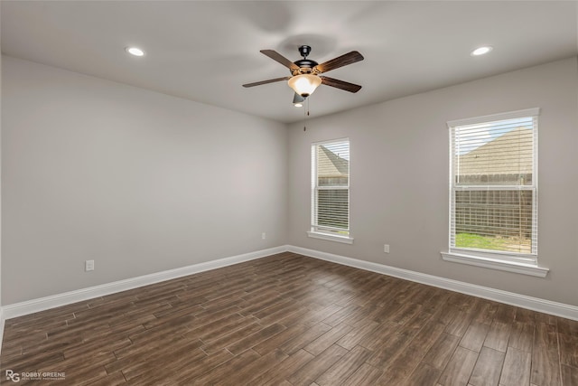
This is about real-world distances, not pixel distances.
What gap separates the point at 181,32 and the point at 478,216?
3991 mm

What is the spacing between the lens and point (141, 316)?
2725 mm

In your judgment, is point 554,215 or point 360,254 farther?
point 360,254

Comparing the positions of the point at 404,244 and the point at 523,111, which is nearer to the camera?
the point at 523,111

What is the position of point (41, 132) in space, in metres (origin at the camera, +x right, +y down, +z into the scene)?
(-2.78, -0.68, 2.87)

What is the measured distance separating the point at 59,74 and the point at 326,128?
391 cm

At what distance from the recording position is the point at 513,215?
308cm

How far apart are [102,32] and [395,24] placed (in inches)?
101

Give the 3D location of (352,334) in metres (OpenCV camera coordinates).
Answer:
(0.60, 1.33, 2.40)

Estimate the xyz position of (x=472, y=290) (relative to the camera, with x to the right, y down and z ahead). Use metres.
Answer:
(2.36, 1.25, 3.29)

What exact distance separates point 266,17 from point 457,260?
3619mm

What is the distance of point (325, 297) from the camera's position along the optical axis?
126 inches

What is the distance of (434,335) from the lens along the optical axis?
239 cm

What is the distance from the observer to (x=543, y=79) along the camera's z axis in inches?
112

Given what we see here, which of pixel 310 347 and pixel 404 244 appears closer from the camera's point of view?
pixel 310 347

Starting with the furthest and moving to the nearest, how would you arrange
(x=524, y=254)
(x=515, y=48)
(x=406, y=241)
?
(x=406, y=241)
(x=524, y=254)
(x=515, y=48)

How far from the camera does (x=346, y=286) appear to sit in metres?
3.59

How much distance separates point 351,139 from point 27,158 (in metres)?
4.40

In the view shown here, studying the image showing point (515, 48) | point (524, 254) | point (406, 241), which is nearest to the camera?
point (515, 48)

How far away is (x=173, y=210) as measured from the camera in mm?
3916

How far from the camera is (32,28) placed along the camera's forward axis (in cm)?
223

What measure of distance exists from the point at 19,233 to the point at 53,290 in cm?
74

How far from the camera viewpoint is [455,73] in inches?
122
